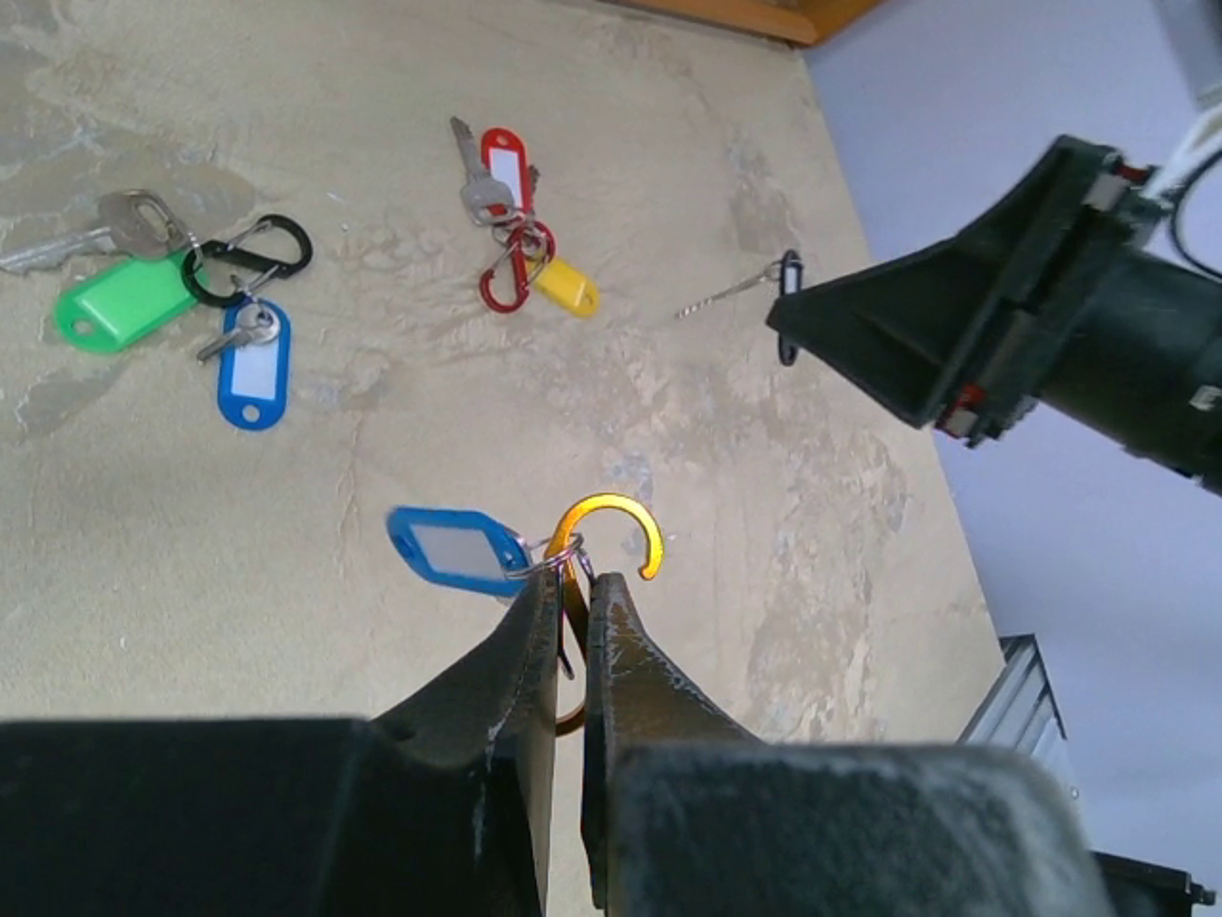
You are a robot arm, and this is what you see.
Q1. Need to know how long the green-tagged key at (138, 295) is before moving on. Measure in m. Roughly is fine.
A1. Roughly 0.04 m at its longest.

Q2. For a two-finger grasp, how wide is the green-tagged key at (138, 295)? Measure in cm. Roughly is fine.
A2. I'd estimate 2 cm.

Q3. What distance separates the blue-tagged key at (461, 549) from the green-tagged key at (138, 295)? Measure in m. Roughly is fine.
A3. It's about 0.16 m.

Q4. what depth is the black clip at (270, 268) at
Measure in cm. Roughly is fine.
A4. Its depth is about 27 cm.

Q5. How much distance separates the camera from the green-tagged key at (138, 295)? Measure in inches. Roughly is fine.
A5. Close to 9 in.

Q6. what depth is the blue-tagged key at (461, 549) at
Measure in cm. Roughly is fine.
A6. It's 17 cm away.

